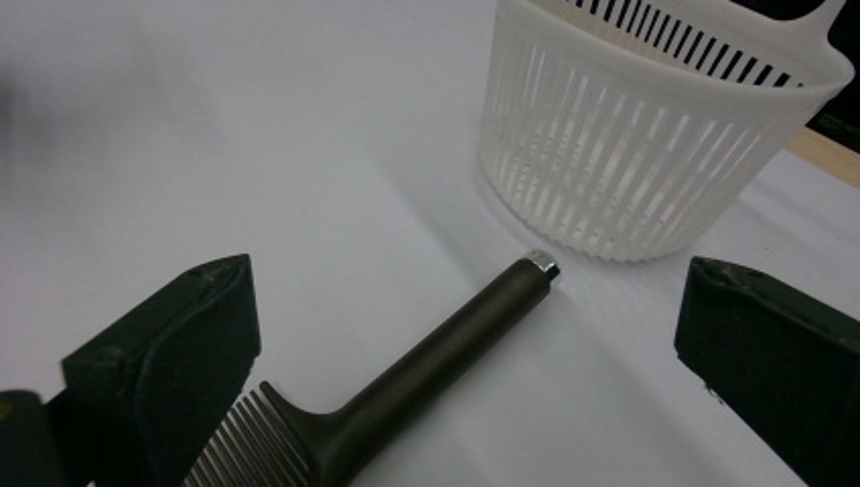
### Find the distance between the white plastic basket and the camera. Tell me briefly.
About 6.2 inches from the camera.

